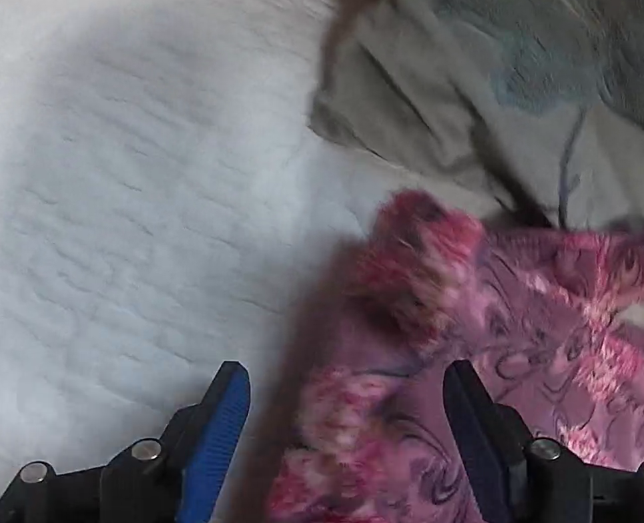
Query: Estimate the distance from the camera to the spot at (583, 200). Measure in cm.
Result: 17.5
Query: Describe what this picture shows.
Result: A black gripper with a blue pad is held over a pink and purple floral cloth on a white textured surface, with a greyish cloth lying nearby.
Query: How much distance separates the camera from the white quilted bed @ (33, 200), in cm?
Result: 11.2
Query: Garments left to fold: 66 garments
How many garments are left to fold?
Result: There are 66 garments left to fold.
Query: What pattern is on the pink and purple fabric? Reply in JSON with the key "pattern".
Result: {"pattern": "floral with dark swirls"}
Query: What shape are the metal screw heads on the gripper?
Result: Round
